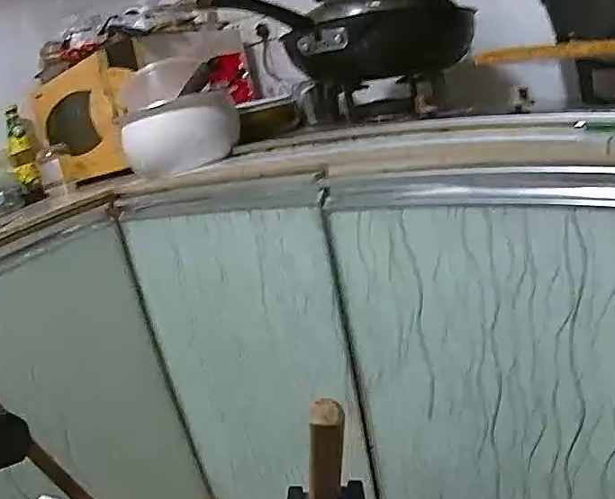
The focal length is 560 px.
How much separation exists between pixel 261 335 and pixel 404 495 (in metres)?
0.310

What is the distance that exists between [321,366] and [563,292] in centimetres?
35.6

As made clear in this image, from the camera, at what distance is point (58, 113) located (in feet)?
4.094

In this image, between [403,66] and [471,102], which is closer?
[403,66]

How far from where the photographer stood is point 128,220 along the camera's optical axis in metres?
0.920

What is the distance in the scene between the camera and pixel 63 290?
861mm

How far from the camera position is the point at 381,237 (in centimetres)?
61.2

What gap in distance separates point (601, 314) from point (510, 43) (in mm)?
701

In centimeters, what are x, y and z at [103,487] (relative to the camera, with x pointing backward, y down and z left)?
(-89.9, 42.1, 38.2)

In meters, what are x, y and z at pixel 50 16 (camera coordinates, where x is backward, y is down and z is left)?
(-1.364, -0.700, 0.712)

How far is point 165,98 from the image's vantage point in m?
0.824

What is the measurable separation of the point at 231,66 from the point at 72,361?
73.6cm

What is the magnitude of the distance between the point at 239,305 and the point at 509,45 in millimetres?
711

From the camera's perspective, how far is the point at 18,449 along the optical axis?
168 millimetres

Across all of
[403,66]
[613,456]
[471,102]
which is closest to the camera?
[613,456]

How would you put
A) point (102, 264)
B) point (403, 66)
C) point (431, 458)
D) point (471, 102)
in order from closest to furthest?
1. point (431, 458)
2. point (403, 66)
3. point (102, 264)
4. point (471, 102)

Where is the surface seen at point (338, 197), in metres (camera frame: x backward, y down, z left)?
(-0.634, -0.060, -0.034)

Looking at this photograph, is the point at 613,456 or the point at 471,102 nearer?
the point at 613,456

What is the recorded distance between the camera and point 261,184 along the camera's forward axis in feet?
2.293

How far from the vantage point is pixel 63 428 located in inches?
33.40

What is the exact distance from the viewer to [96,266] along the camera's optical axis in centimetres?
91.2

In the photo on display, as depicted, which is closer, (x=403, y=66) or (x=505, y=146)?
(x=505, y=146)

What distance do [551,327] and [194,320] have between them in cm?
57.0
